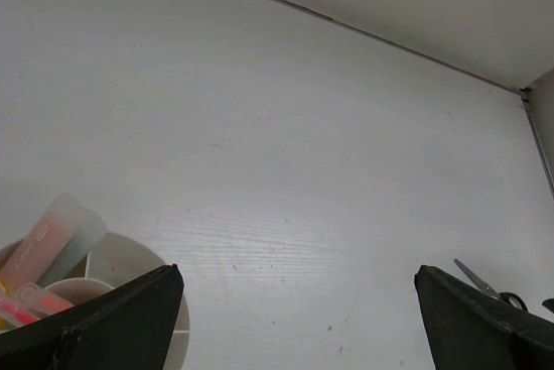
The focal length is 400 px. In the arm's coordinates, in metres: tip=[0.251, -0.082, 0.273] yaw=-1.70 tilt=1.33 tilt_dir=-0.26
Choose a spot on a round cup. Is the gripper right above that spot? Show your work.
Round cup: at (77, 290)
Where the gripper would land: (175, 349)
Gap right in the image ≈ -0.082 m
Gap up in the image ≈ 0.020 m
Image right, in the arm's axes = (cos(yaw), sin(yaw)) = (cos(-1.70), sin(-1.70)) = (-0.129, -0.992)
Image up, in the arm's axes = (-sin(yaw), cos(yaw)) = (0.992, -0.129)
Move = gap right × image right + gap up × image up = -0.082 × (-0.129, -0.992) + 0.020 × (0.992, -0.129) = (0.030, 0.079) m
Target = tip + move = (0.251, -0.082) + (0.030, 0.079) = (0.281, -0.003) m
Length of the move = √(0.030² + 0.079²) = 0.085 m
Lined up (within 0.02 m)? 0.085 ≥ 0.02, so no
